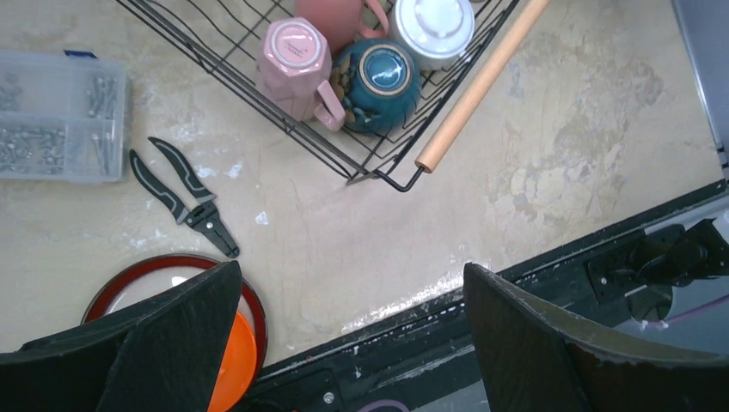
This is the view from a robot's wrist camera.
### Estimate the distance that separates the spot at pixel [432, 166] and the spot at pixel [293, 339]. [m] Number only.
0.301

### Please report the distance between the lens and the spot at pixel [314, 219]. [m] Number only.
0.489

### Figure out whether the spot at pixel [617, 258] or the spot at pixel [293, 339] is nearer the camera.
spot at pixel [293, 339]

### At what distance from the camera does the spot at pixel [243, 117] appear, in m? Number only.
0.475

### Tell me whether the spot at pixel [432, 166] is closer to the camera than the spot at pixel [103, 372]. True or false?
false

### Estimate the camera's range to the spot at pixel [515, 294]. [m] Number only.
0.105

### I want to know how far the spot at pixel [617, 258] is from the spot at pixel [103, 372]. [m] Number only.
0.675

